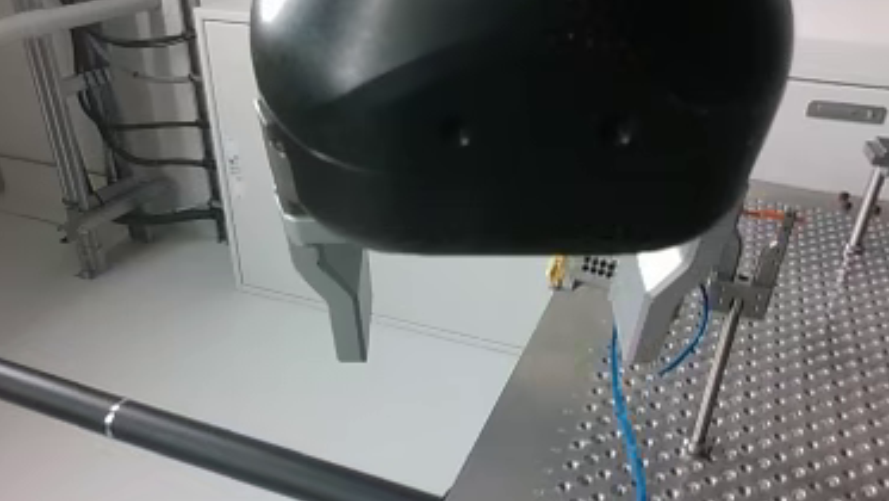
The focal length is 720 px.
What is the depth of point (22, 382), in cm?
55.0
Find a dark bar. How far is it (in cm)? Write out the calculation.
Pixel: (356, 495)
Edges: (170, 457), (183, 419)
Apparent size = √((183 − 170)² + (457 − 419)²) = 40 px
True size ≈ 2.8 cm
Distance = focal length × true size ÷ apparent size = 720 × 2.8 ÷ 40 = 50.4 cm
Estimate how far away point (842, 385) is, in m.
0.53
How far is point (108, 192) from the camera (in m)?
1.99
